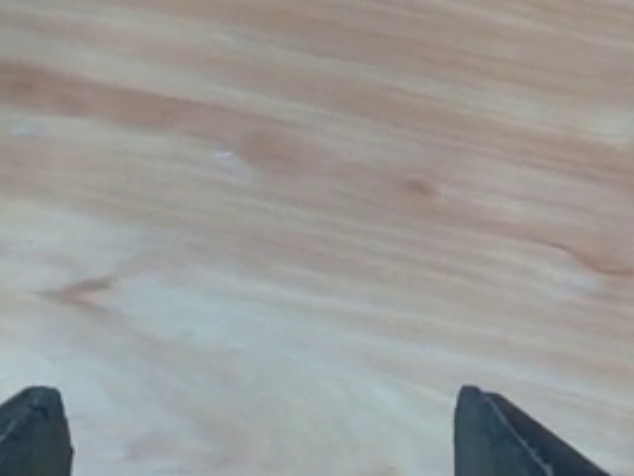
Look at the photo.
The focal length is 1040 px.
For this image, is point (x=268, y=375) less than 0.23 m away from the camera? -> No.
Check: point (x=285, y=161) nearer than 0.1 m to camera? -> No.
Tell me the distance between the camera and point (x=231, y=316). Report lengths in m. Number only. -> 0.322
